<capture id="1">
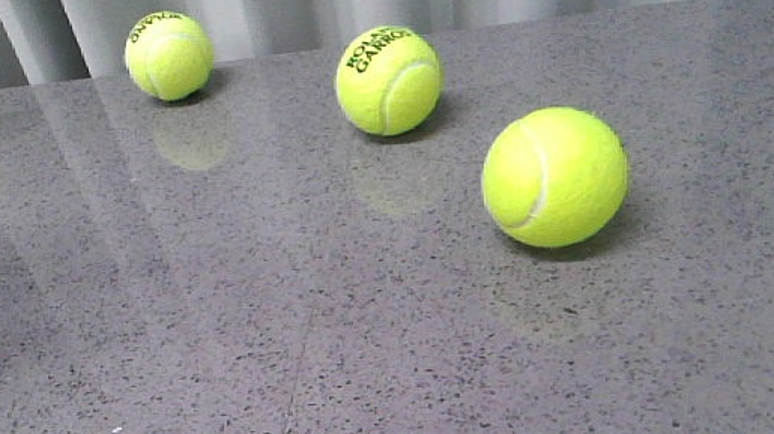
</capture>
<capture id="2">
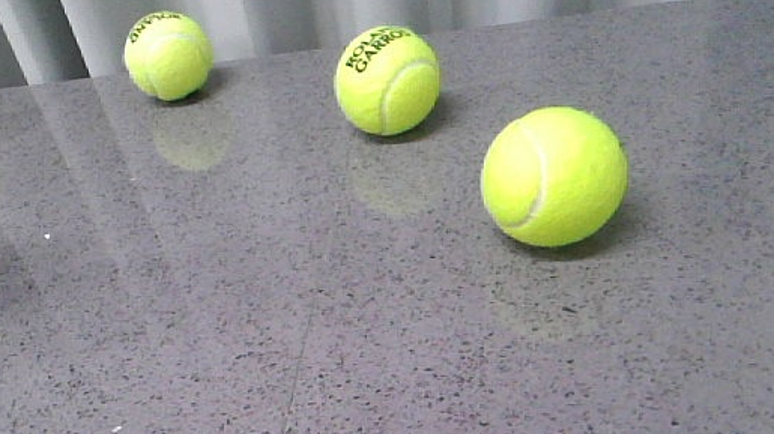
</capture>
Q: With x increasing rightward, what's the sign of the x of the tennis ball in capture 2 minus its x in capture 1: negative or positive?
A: positive
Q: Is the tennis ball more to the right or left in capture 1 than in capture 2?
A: left
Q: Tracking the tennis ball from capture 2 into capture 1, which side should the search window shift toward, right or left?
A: left
